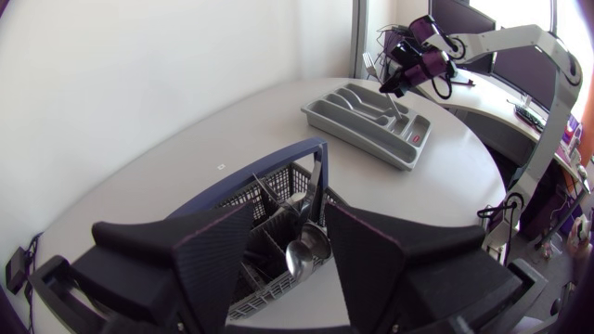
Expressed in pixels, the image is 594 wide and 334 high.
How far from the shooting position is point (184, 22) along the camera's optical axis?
0.510m

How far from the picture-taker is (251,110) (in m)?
0.733

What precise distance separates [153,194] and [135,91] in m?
0.317

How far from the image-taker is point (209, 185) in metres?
0.476

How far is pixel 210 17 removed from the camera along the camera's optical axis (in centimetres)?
56.1

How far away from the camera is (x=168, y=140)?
626mm

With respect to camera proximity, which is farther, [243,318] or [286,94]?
[286,94]

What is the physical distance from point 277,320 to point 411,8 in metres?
2.344

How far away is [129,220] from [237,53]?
25.66 inches

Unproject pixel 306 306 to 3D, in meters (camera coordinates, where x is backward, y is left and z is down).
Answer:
(-0.267, -0.029, 0.246)

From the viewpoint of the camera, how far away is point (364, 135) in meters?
0.581

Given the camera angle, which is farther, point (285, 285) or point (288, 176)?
point (288, 176)

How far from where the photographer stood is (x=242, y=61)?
741 millimetres

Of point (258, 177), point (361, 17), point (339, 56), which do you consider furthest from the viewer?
point (339, 56)

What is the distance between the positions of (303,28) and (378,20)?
928mm

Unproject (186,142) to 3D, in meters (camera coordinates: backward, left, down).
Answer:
(-0.614, 0.324, -0.029)

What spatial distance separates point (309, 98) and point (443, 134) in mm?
515

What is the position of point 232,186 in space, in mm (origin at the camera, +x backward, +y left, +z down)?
(-190, 52, 33)

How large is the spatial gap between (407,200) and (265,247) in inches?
12.81

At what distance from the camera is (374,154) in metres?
0.513

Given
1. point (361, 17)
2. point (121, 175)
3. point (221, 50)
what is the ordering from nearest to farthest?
point (121, 175)
point (221, 50)
point (361, 17)

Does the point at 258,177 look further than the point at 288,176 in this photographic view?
No

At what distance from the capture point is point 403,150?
51.2 centimetres
